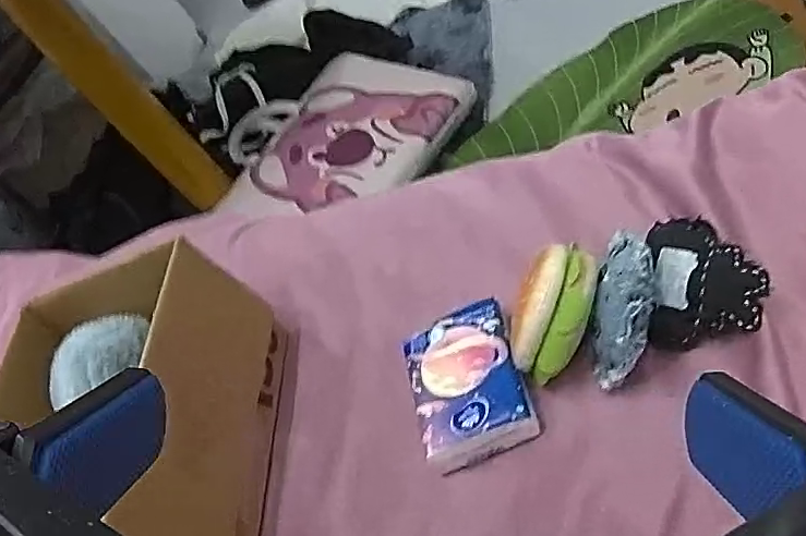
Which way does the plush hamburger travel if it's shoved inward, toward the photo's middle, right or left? left
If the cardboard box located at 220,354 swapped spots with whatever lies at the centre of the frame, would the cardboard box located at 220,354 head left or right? right
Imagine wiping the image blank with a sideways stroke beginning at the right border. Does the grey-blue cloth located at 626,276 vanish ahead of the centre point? yes
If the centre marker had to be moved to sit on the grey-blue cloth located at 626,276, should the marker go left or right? right
